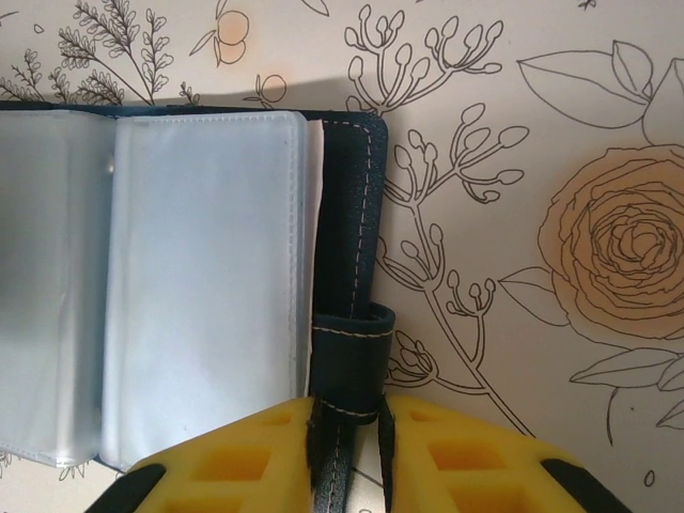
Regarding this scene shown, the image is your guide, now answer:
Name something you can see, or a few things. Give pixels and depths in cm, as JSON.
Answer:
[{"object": "navy closure strap", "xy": [344, 353], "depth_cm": 8.6}]

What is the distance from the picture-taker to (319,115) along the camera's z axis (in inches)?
3.82

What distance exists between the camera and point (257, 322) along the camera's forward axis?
9.1cm

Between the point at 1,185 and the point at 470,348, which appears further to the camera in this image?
the point at 1,185

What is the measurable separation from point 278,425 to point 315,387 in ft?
0.051

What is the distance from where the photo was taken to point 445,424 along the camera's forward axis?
0.245 ft

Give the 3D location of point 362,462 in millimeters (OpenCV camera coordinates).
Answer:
(4, 50, 101)

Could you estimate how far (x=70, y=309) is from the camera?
0.356 feet

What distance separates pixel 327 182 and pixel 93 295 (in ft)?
0.230

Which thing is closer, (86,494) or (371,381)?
(371,381)

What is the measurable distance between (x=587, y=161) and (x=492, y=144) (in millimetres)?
19

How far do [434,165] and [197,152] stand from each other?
0.175 feet

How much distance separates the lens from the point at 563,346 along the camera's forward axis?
0.087 m

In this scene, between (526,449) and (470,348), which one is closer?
(526,449)

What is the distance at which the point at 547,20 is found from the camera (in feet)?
0.278

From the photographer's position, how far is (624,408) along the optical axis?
84mm

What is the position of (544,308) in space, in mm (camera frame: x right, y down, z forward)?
(42, 11, 87)

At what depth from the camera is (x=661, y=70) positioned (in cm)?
7.9
